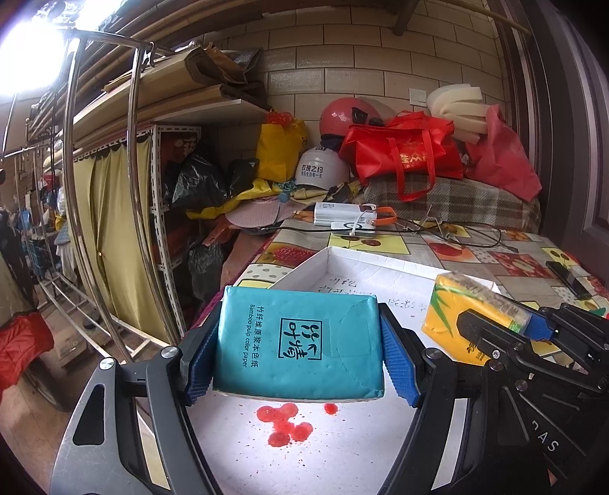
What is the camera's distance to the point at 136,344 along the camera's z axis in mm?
927

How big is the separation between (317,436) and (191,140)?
1152 mm

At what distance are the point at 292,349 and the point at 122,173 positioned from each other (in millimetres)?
1135

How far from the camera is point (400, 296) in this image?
11.14 inches

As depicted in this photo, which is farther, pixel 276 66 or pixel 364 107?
pixel 276 66

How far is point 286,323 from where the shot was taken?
0.314 feet

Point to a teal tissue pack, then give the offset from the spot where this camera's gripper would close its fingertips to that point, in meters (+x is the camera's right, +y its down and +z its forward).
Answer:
(299, 343), offset (0.000, 0.003, -0.039)

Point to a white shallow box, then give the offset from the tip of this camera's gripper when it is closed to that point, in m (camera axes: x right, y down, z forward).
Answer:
(343, 255), offset (0.062, -0.027, 0.210)

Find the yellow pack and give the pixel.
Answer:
(453, 320)

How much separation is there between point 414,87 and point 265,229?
0.954 m

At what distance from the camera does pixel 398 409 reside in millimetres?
138

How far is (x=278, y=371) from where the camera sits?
8.3cm

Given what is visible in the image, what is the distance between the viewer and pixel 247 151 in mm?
1056

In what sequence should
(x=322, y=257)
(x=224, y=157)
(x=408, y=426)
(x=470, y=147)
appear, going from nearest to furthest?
1. (x=408, y=426)
2. (x=322, y=257)
3. (x=470, y=147)
4. (x=224, y=157)

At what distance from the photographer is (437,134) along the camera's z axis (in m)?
0.593

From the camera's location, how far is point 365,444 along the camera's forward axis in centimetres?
11.3

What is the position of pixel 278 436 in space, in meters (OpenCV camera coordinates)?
(-0.015, 0.127, 0.122)

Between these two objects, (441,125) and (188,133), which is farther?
(188,133)

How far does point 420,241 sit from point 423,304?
0.247 meters

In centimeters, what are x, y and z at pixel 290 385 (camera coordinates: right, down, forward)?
(-0.4, 5.3, 8.1)
